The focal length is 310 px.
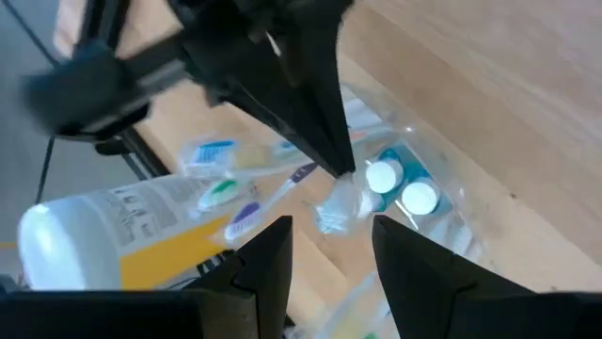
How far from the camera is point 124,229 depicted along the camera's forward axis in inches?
9.84

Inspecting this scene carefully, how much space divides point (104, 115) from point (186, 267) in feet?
0.792

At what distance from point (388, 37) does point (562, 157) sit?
173mm

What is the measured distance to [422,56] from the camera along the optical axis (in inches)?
10.65

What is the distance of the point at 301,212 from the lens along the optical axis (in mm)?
365

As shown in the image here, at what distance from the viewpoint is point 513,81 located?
0.790 ft

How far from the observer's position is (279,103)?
13.1 cm

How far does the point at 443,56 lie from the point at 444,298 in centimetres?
25.4

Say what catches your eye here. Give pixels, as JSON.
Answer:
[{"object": "wrap", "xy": [335, 212]}]

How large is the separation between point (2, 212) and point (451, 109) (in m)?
4.612

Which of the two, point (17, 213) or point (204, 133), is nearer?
point (204, 133)

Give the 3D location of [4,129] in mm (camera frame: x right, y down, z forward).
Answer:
(-2903, -417, 2927)

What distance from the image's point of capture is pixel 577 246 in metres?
0.238

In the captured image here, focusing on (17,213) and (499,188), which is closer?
(499,188)

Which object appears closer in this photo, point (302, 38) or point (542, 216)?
point (302, 38)

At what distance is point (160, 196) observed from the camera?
0.290 meters

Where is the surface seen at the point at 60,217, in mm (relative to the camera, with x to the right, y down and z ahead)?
(-185, 34, 229)

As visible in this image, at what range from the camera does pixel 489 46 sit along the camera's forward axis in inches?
9.62
